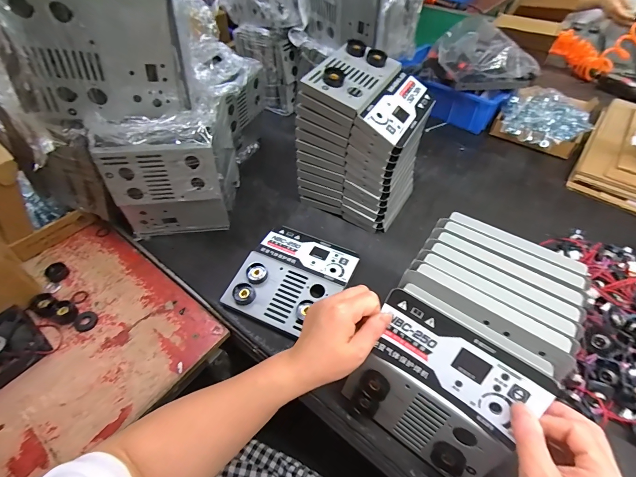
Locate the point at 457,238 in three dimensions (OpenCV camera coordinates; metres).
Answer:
(0.150, 0.000, 0.352)

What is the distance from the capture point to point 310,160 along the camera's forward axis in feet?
1.796

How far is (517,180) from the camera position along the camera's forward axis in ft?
2.198

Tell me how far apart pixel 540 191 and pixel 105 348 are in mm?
803

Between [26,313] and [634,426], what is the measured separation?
0.801m

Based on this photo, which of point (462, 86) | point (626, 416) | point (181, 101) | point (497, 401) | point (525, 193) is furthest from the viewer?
point (462, 86)

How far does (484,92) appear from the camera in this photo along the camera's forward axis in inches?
29.94

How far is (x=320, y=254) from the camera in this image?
1.704 ft

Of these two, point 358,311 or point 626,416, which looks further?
point 626,416

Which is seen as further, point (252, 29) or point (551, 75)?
point (551, 75)

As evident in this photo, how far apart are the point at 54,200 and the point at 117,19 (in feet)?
1.152

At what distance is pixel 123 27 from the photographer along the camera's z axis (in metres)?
0.454

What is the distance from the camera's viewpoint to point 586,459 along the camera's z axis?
0.237m

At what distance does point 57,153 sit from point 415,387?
1.825 ft

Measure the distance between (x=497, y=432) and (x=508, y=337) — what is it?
0.281 feet

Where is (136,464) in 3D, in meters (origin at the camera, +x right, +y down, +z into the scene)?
(-0.154, 0.191, 0.277)

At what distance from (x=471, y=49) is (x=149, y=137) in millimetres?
678

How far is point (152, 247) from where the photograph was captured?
1.830ft

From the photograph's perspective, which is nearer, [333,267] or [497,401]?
[497,401]

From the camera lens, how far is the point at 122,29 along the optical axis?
17.80 inches

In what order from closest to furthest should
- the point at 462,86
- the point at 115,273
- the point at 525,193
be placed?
the point at 115,273, the point at 525,193, the point at 462,86

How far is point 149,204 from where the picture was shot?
50.6 centimetres

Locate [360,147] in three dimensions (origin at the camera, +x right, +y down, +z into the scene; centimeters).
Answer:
(6.2, -13.3, 47.6)
